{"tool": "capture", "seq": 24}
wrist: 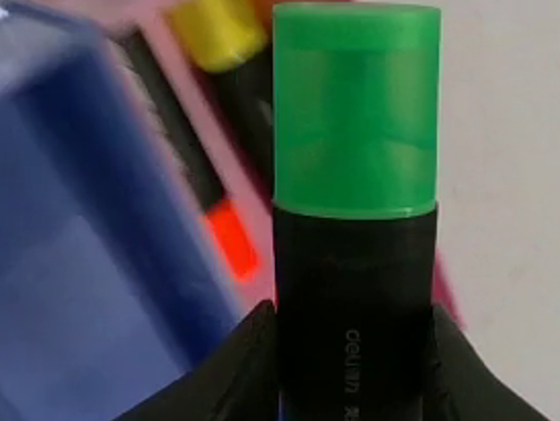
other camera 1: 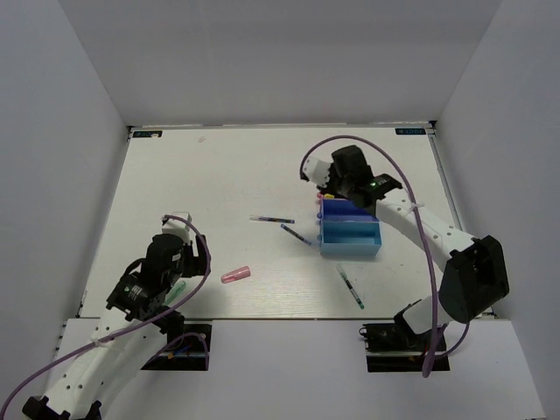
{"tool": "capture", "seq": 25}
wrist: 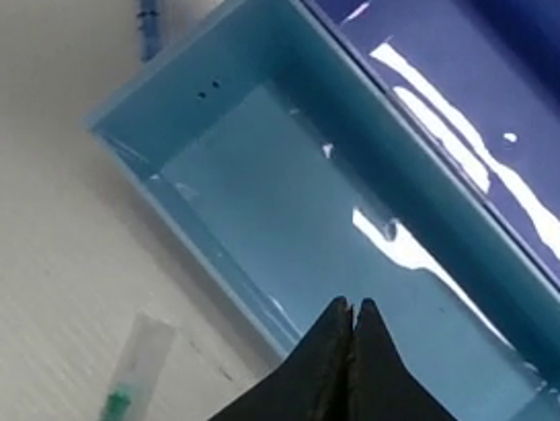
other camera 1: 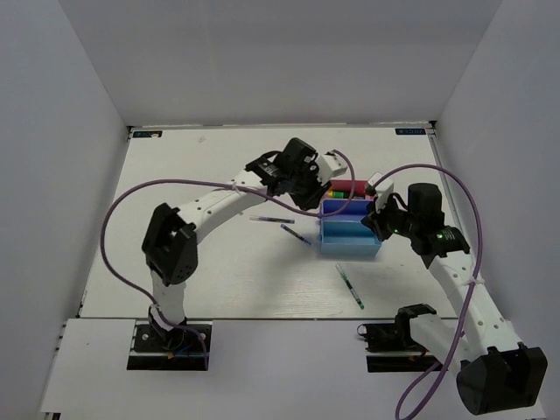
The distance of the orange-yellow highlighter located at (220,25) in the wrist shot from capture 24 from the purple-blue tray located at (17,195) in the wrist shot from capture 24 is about 3.4 inches.
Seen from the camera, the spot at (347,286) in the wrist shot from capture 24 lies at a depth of 5.1 inches.
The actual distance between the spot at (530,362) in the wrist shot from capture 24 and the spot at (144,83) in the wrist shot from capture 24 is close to 11.7 inches.
